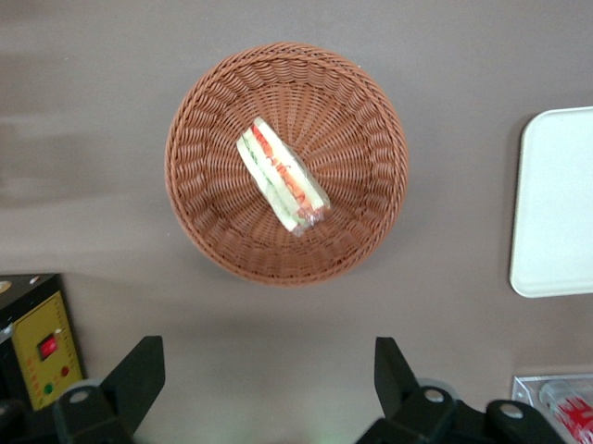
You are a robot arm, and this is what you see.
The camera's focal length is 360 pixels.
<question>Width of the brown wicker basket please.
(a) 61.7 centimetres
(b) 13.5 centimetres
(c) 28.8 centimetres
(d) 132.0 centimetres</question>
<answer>c</answer>
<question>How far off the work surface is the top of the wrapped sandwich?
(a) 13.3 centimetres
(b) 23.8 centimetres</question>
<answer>a</answer>
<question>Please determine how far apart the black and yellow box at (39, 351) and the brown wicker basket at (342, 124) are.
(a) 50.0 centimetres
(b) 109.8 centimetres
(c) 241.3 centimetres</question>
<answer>a</answer>
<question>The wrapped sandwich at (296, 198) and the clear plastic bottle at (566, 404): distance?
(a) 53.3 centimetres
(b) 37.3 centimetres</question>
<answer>a</answer>
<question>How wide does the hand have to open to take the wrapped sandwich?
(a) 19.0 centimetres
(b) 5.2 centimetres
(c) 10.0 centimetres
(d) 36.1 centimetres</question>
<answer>b</answer>
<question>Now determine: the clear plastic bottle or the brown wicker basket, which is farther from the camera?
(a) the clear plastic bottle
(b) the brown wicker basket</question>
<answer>a</answer>
